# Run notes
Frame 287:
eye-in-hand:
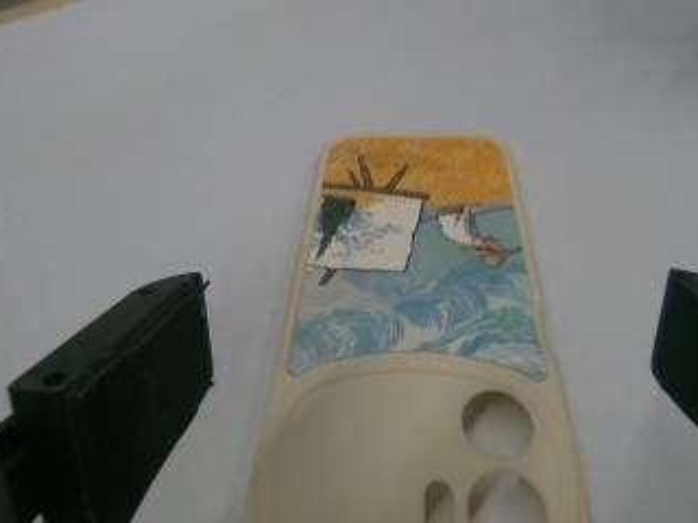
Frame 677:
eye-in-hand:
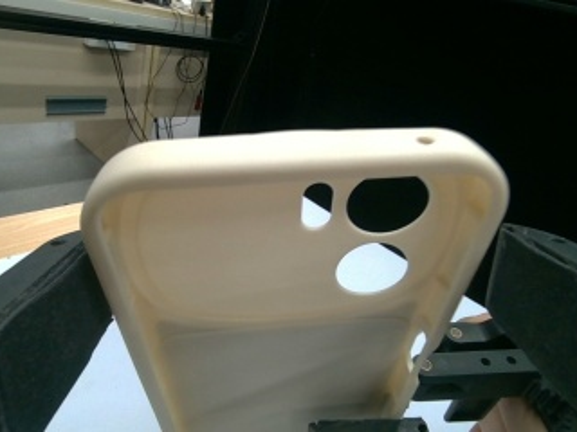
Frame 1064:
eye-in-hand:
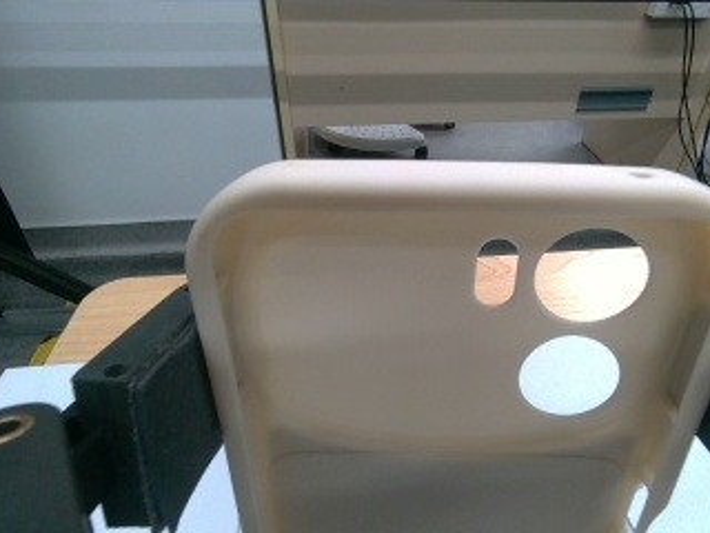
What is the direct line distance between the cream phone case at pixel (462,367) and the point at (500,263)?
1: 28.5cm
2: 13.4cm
1
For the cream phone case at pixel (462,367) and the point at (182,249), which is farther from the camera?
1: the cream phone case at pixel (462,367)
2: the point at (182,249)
2
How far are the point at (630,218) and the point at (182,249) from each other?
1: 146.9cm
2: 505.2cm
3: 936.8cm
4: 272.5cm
1
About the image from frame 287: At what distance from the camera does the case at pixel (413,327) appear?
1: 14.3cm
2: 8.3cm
1
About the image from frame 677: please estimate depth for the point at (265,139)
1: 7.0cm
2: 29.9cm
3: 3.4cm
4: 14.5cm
1
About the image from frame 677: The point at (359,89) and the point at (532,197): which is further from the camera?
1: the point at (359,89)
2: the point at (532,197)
1
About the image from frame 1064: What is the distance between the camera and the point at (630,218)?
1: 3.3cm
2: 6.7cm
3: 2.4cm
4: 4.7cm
2
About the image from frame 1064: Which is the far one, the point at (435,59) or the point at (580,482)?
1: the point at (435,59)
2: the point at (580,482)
1
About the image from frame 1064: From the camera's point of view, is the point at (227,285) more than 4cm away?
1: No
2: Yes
2
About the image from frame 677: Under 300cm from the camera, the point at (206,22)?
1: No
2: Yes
2
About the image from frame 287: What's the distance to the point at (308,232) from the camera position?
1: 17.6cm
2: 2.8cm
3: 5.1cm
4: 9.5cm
1
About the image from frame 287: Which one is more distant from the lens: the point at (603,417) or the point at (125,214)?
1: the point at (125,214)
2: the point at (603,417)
1
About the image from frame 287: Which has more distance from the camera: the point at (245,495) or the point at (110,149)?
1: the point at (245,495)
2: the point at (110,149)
2
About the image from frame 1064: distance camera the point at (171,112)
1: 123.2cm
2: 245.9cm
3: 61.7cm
1
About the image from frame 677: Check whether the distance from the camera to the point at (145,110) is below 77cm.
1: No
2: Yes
1
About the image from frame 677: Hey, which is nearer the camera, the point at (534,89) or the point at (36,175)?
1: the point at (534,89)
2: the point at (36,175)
1
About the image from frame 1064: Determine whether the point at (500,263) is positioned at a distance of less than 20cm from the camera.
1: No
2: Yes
1
